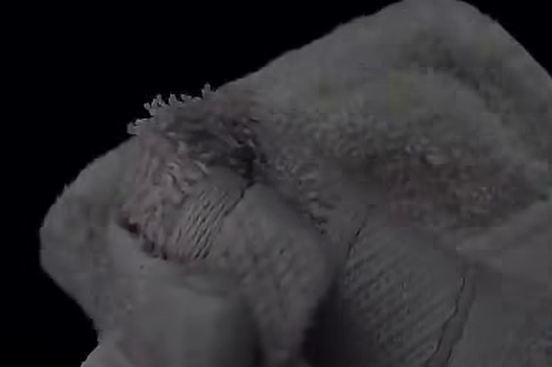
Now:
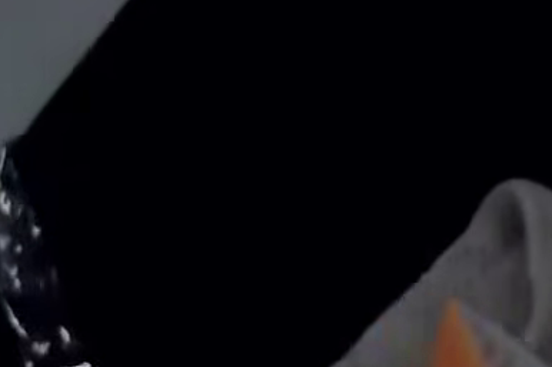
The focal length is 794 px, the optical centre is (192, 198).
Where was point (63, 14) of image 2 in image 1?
out of view
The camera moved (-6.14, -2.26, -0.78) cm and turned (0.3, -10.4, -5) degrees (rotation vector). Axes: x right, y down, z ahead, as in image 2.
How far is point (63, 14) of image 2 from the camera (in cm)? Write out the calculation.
In image 1: out of view, so can't triangulate
Depth by eye ≈ 50.5 cm
